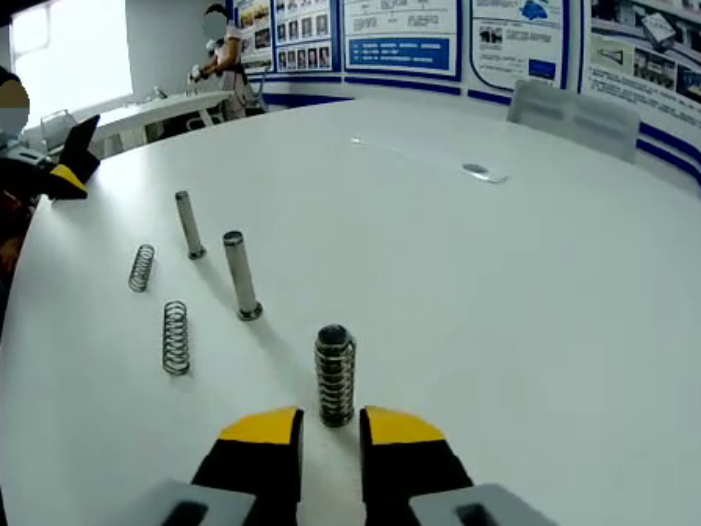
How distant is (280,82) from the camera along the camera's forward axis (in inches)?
133.91

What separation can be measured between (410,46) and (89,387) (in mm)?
2688

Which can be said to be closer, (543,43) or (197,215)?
(197,215)

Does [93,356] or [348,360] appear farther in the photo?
[93,356]

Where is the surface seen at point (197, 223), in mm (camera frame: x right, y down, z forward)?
(-157, -41, 314)

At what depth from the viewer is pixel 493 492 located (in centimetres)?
5.6

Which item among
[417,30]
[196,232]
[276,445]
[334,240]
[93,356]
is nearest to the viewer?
[276,445]

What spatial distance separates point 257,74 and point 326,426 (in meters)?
4.49

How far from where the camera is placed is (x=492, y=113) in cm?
195.0

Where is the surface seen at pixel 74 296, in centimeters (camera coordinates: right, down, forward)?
(-23.7, 3.1, 21.0)

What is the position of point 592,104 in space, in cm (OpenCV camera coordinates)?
(70.6, -44.7, 67.9)

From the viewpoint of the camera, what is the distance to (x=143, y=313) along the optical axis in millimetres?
202

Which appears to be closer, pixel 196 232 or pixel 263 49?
pixel 196 232

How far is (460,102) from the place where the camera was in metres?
2.08

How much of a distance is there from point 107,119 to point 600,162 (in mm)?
2731

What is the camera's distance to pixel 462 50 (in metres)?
1.85

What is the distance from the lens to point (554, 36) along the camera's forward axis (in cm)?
134.8

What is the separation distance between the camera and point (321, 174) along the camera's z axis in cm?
42.1

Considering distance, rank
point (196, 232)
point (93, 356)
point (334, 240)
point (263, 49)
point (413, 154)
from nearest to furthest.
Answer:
1. point (93, 356)
2. point (196, 232)
3. point (334, 240)
4. point (413, 154)
5. point (263, 49)

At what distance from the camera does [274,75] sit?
134.49 inches

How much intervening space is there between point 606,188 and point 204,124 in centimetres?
236.8

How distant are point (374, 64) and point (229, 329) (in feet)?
9.28

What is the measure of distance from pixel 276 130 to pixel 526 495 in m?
0.73
